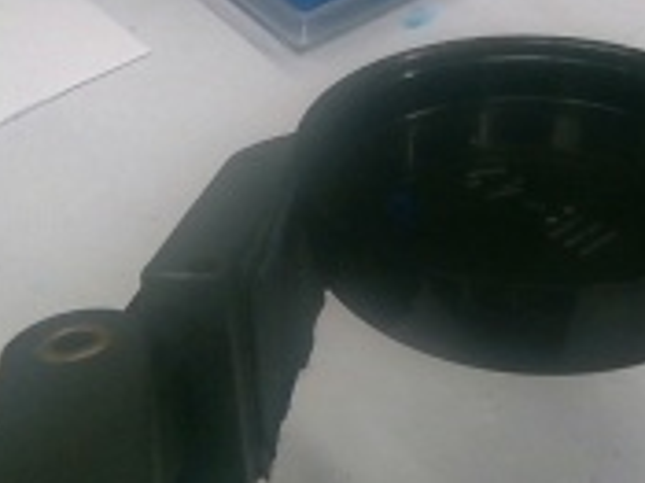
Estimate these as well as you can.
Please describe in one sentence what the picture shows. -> The picture shows a slightly blurry close-up of a dark object with a round, shallow, dish-like part joined to an angled arm, above a pale surface with part of a white sheet and a clear container with something blue at the top edge.
Hey, which is nearer the camera, the point @ <536, 204> or the surface at <451, 400>? Reply in plain English. -> Of the point @ <536, 204> and the surface at <451, 400>, the camera is closer to the point @ <536, 204>.
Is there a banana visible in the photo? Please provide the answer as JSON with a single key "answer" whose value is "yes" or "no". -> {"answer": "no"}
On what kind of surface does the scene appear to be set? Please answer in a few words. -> A plain, light-grey or whitish surface
closer to camera: the surface at <315, 370> or the surface at <532, 178>? Reply in plain English. -> Comparing the surface at <315, 370> and the surface at <532, 178>, the smaller distance from the camera belongs to the surface at <532, 178>.
Looking at this photo, is the surface at <222, 101> or the surface at <296, 447> farther from where the picture was taken? Reply in plain English. -> Seen from the camera, of the surface at <222, 101> and the surface at <296, 447> the further one is the surface at <222, 101>.
